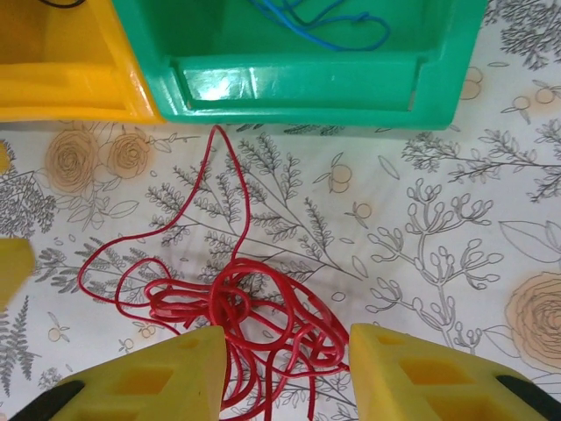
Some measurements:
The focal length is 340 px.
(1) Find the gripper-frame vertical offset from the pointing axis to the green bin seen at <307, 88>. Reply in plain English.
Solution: On the wrist cam picture, the green bin seen at <307, 88> is away from where the fingers aim, vertically, by 5.9 centimeters up.
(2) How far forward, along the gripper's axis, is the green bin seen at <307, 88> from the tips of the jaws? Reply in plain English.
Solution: Depth-wise, along the approach, the green bin seen at <307, 88> lies in front of the fingers by 6.8 centimeters.
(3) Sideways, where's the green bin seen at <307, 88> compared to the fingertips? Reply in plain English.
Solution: Lining my fingers up with the green bin seen at <307, 88> takes a sideways move of 0.9 centimeters to the right.
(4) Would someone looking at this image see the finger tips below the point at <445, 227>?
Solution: Yes.
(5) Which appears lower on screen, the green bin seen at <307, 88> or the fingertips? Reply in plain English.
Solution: In the camera image, the fingertips appear lower than the green bin seen at <307, 88>.
